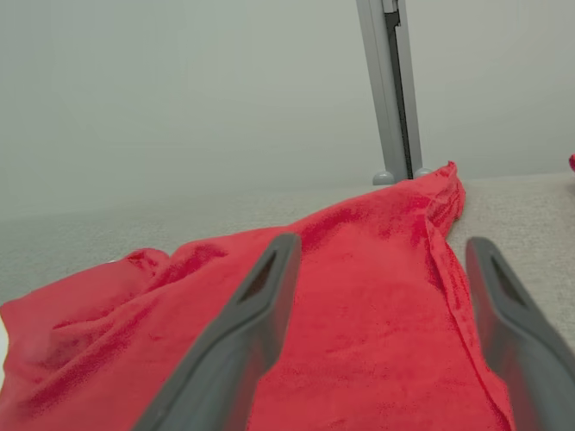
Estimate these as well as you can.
Q1. Relative to the camera, is the surface at 526,182 farther off than the surface at 521,262? (yes/no)
A1. yes

Q2. Tell me if the surface at 16,260 is nearer to the camera than 0.22 metres. (yes/no)
A2. no

Q3. Compute the depth of the surface at 406,264 in camera coordinates.
A3. 0.239 metres

Q4. how far past the surface at 354,302 is the surface at 503,157, depth-wise
A4. 0.396 metres

Q5. The surface at 185,127 is how far from the camera?
A5. 0.783 metres

Q6. how far away is the surface at 16,260 from the surface at 354,302
A6. 0.381 metres

